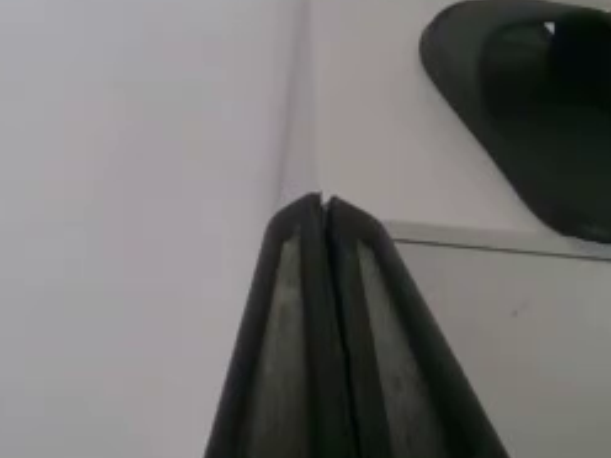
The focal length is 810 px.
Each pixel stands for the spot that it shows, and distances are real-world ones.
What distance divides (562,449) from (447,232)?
0.15m

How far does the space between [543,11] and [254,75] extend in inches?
8.79

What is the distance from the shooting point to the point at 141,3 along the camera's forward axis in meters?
0.51

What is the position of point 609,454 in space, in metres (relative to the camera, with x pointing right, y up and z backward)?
(0.144, -0.108, -0.384)

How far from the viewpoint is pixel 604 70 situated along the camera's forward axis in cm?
37.0

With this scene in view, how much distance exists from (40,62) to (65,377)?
0.30 m

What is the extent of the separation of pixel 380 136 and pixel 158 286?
338 mm

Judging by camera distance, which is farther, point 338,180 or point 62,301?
point 62,301

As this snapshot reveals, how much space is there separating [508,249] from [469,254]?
1.5 centimetres

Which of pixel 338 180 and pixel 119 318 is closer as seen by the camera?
pixel 338 180

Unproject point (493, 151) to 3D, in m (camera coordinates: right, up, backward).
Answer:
(0.076, 0.031, -0.331)

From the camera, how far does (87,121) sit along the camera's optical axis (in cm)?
55.0

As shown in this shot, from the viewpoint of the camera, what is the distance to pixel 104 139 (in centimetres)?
55.8

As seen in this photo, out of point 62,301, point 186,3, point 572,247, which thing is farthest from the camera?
point 62,301

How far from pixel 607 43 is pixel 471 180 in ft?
0.35

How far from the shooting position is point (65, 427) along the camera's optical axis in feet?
2.38

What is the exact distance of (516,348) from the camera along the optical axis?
1.097ft

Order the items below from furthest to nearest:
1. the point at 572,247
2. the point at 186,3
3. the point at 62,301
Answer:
the point at 62,301
the point at 186,3
the point at 572,247

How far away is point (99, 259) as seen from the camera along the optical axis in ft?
2.02

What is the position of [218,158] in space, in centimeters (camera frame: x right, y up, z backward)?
(-6.4, 5.0, -57.1)

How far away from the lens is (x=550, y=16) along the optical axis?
357 mm

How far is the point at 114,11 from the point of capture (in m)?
0.51

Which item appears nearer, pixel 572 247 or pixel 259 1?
pixel 572 247
